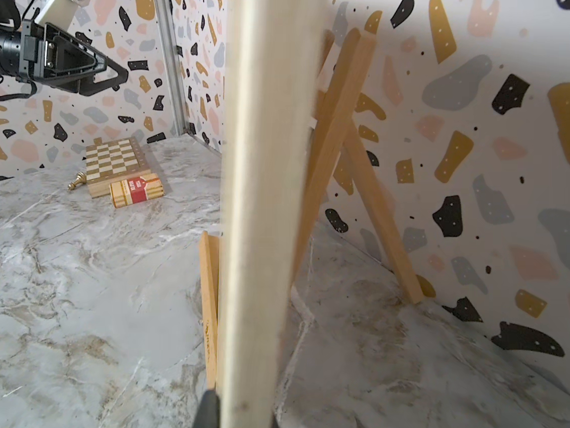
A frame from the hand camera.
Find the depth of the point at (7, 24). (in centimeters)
40.6 centimeters
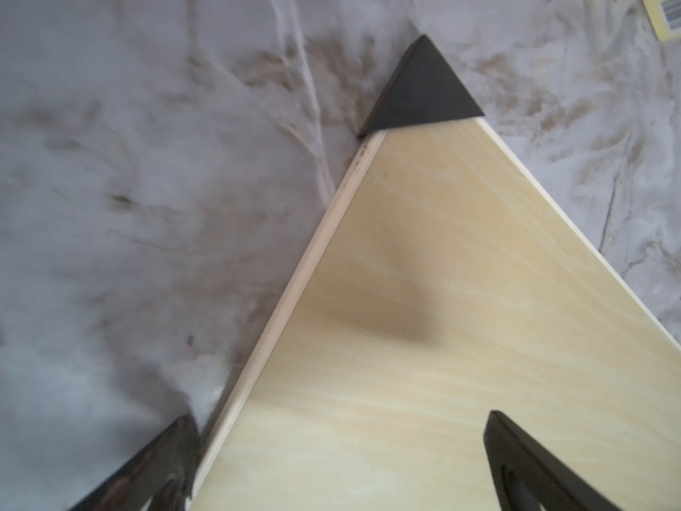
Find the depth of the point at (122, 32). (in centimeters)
7.2 centimeters
